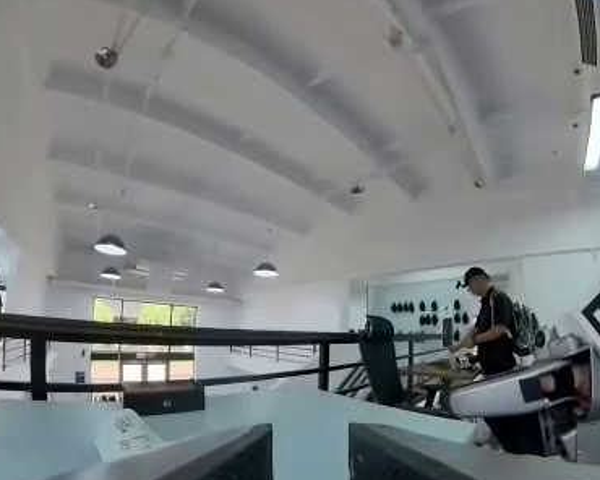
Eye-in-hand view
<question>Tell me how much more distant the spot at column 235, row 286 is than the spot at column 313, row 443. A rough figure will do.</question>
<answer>approximately 21 ft</answer>
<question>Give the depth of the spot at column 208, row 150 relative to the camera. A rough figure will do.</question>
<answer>approximately 13 ft</answer>
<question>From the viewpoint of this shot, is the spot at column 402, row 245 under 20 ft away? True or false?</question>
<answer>true</answer>
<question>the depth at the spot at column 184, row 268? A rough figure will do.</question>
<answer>approximately 21 ft</answer>
